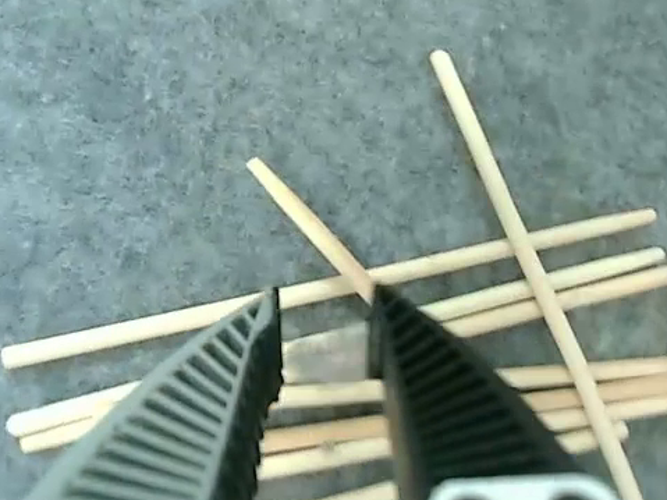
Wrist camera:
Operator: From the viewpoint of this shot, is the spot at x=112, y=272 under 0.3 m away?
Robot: yes
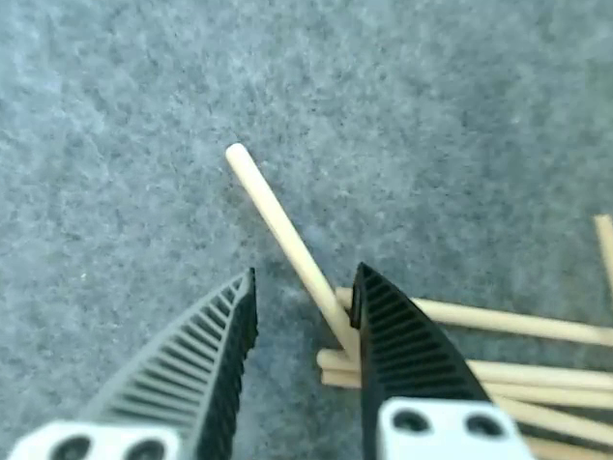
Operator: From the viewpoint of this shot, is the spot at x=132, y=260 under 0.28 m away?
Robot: yes
